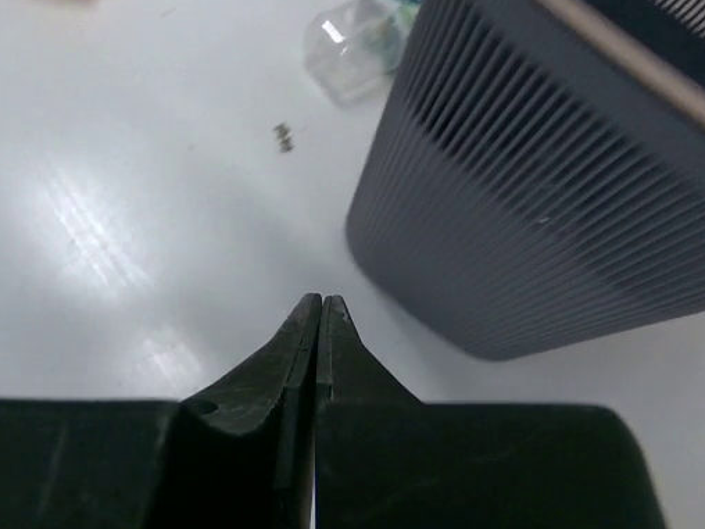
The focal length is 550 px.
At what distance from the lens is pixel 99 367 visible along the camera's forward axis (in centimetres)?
38.3

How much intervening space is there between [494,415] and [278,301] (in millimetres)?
404

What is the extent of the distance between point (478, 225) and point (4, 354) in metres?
0.328

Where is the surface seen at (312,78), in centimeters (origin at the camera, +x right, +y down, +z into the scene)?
(-3.8, -18.0, 51.9)

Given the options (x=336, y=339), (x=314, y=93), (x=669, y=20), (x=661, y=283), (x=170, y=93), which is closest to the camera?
(x=336, y=339)

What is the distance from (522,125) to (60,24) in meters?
0.449

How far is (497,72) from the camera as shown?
21.3 cm

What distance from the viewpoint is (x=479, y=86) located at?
0.225m

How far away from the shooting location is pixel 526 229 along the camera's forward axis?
0.884ft

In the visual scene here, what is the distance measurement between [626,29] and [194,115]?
350mm

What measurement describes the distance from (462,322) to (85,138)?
339 mm

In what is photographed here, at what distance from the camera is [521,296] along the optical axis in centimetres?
32.5

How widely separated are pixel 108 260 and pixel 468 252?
0.884ft

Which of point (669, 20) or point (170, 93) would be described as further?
point (170, 93)

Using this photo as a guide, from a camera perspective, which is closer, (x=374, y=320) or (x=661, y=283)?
(x=661, y=283)

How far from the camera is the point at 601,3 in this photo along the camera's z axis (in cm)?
37.9

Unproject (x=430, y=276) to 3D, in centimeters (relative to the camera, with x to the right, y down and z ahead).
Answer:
(5.4, 0.8, 37.8)

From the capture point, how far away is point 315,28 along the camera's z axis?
1.603 feet

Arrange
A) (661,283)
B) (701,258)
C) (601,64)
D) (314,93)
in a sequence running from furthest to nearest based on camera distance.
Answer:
(314,93)
(661,283)
(701,258)
(601,64)

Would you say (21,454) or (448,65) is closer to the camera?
(21,454)

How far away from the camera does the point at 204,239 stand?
17.14 inches

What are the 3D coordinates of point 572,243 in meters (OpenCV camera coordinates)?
(0.103, -0.010, 0.256)

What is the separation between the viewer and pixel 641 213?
21.7 cm
